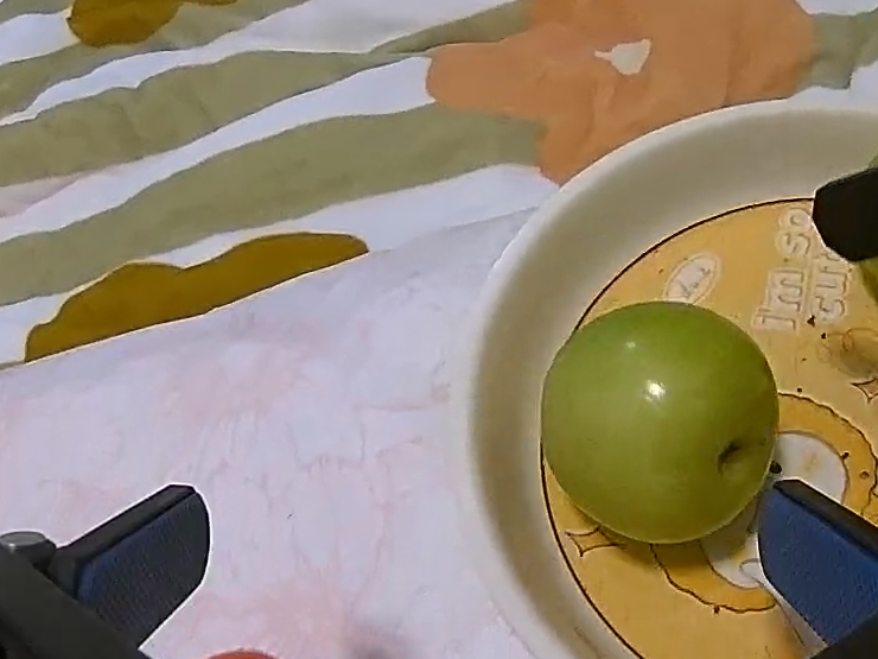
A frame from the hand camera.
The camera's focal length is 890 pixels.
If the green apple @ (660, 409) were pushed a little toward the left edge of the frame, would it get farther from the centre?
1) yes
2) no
2
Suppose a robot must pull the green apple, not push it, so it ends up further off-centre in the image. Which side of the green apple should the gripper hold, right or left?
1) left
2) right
2
